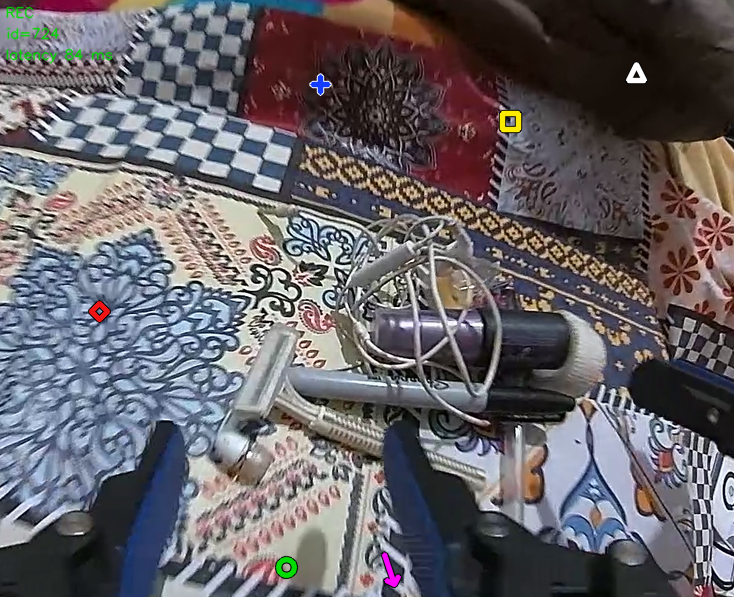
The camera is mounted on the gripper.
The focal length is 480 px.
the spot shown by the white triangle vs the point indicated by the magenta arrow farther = The spot shown by the white triangle.
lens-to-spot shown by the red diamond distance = 0.17 metres.
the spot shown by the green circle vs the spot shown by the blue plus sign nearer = The spot shown by the green circle.
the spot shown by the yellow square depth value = 0.35 metres.
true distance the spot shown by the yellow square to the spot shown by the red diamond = 0.32 metres.
